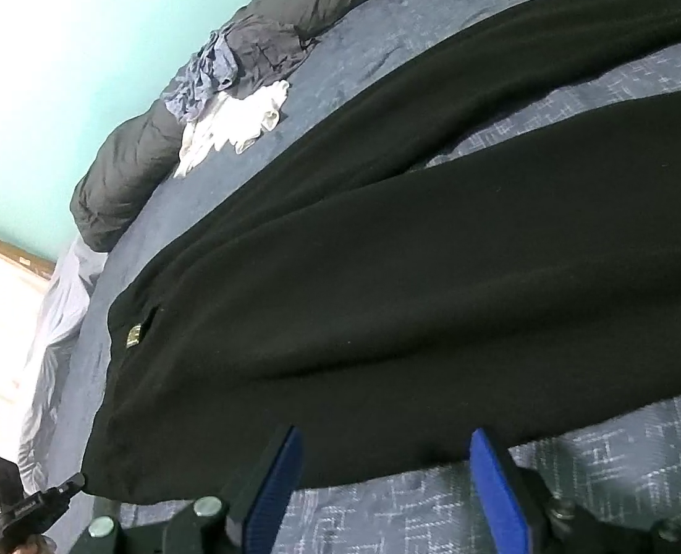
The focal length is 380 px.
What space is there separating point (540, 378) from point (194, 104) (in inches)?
35.50

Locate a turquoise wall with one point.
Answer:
(47, 24)

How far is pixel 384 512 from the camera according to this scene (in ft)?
0.51

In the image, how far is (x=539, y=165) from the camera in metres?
0.18

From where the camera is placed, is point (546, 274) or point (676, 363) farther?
point (546, 274)

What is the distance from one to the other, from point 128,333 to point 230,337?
283mm

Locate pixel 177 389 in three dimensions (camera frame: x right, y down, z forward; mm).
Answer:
(-150, 96, 313)

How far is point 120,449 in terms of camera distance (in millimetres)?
360

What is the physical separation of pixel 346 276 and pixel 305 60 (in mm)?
667

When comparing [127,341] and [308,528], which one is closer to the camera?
[308,528]

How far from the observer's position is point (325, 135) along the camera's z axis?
335 mm

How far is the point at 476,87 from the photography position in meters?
0.24

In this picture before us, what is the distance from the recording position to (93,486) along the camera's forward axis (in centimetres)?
34.2

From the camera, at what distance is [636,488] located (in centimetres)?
8.8

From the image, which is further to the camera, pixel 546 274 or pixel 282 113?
pixel 282 113

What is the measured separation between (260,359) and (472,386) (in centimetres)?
14.5

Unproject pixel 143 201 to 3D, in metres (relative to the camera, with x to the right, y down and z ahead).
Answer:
(-0.612, -0.253, 1.060)

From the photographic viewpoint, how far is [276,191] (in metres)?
0.36
